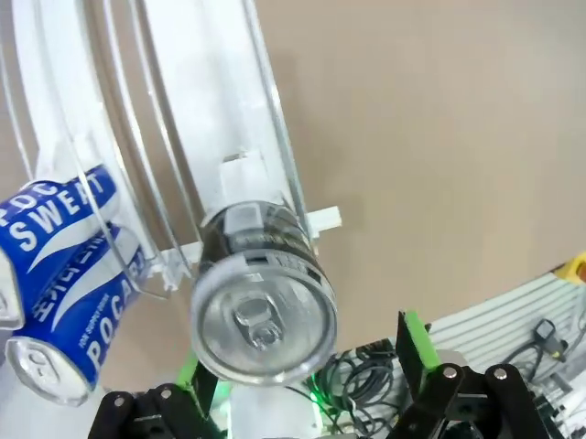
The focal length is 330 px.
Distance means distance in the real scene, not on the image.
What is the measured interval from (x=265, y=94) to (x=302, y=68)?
0.033m

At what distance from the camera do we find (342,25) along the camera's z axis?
202mm

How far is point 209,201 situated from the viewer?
0.234 m

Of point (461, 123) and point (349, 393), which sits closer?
point (461, 123)

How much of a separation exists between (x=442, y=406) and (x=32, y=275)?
167 mm

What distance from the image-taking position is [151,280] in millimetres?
265

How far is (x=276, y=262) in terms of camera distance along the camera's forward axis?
112mm

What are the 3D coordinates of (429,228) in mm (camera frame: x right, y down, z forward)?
(116, -8, 280)

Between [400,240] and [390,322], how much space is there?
92 mm

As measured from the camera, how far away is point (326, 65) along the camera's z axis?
214 millimetres

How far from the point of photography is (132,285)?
21.0 cm

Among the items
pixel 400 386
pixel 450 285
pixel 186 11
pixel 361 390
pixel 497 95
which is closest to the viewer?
pixel 186 11

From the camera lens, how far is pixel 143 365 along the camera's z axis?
0.304 metres

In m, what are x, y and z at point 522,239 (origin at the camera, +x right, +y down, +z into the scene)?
(0.242, 0.002, 0.304)

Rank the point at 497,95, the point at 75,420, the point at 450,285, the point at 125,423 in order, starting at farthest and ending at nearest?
the point at 75,420 → the point at 450,285 → the point at 497,95 → the point at 125,423

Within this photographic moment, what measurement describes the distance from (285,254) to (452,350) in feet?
1.874

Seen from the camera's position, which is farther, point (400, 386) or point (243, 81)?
point (400, 386)

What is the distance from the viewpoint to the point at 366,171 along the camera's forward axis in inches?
9.88

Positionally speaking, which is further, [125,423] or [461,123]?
[461,123]

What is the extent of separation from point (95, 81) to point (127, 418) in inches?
8.62

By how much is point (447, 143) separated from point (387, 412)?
534 mm

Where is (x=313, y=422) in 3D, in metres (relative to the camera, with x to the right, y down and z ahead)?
(0.021, 0.280, 0.447)

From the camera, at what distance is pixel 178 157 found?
8.79 inches
